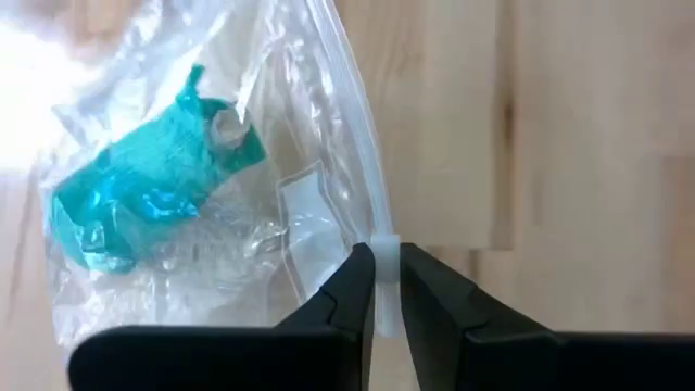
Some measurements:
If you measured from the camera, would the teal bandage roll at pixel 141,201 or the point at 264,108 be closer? The teal bandage roll at pixel 141,201 is closer to the camera.
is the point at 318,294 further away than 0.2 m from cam nope
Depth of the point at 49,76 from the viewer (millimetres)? Close to 216 mm.
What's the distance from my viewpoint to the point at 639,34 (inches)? Its depth is about 6.7 in.
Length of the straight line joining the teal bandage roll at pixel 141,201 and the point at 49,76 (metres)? Estimated: 0.133 m.
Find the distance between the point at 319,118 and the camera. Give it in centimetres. 18.1 cm from the camera.
